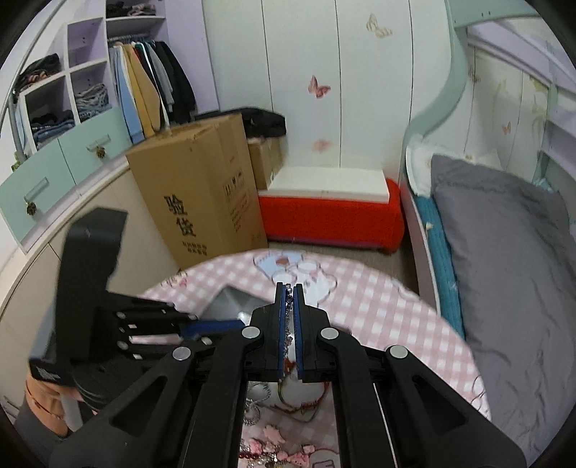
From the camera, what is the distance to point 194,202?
0.797m

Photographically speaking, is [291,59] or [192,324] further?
[291,59]

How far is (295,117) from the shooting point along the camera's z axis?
1156 mm

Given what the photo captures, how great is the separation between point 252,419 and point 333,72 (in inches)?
51.93

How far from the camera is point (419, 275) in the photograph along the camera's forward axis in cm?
75.0

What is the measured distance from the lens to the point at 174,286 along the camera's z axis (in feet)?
1.042

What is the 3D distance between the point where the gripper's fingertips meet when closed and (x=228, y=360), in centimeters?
7.0

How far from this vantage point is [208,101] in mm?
1114

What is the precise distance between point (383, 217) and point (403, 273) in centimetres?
33.9

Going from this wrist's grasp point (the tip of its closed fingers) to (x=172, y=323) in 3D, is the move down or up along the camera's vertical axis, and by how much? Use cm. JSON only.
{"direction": "down", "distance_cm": 3.6}

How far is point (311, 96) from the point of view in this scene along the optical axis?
1.048m

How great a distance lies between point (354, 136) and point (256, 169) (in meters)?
0.587

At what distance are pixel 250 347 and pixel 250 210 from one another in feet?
3.261

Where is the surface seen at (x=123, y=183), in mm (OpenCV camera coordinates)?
(-716, -227, 767)

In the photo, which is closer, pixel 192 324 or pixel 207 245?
pixel 192 324

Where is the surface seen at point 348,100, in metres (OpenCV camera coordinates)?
(0.333, -0.723, 1.013)

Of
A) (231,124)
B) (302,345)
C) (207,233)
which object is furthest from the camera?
(207,233)

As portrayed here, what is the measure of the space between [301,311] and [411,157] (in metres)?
1.208

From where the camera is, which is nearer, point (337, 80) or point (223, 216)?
point (223, 216)

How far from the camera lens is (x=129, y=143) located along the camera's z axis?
820 mm

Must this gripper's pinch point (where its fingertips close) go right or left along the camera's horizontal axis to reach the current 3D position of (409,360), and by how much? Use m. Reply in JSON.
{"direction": "right", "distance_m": 0.041}

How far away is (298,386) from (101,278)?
0.693 feet

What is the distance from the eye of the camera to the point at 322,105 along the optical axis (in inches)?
42.11

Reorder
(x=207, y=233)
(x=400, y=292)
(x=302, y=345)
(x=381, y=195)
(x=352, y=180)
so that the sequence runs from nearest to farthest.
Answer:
(x=302, y=345), (x=400, y=292), (x=207, y=233), (x=381, y=195), (x=352, y=180)

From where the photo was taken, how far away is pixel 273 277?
0.314 metres

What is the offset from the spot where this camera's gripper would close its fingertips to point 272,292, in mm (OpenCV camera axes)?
(-21, 42, 166)

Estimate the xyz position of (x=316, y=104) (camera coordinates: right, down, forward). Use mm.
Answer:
(164, -719, 1075)
